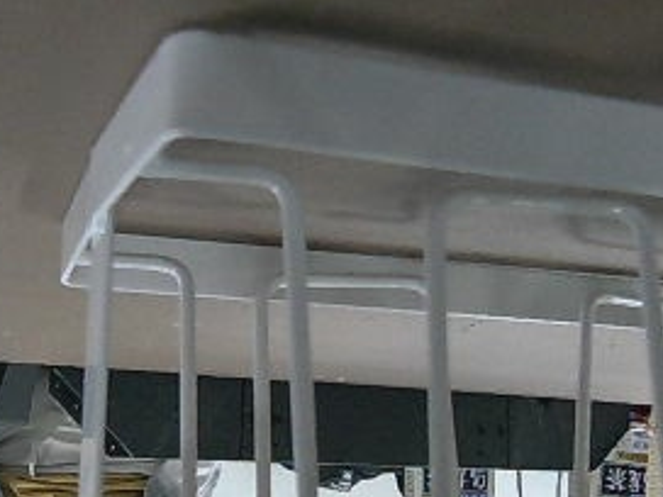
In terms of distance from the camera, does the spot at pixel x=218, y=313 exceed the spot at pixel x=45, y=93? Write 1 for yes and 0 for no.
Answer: 1
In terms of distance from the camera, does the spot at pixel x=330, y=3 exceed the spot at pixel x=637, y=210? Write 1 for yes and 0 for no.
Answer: 0
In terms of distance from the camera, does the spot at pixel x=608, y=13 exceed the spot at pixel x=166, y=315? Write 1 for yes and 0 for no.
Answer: 0
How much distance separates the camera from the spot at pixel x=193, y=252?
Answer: Approx. 280 mm
